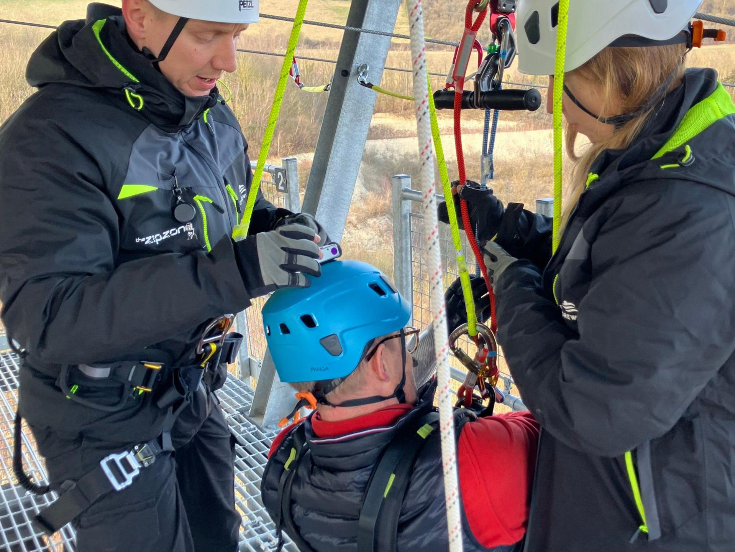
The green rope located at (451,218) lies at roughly 1.59 meters from the camera.
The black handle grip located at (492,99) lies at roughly 1.60 meters from the camera.
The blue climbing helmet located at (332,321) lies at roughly 1.68 meters from the camera.
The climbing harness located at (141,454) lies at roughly 1.81 meters from the camera.
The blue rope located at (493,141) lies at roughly 1.74 meters from the camera.
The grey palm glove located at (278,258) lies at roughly 1.56 meters from the camera.
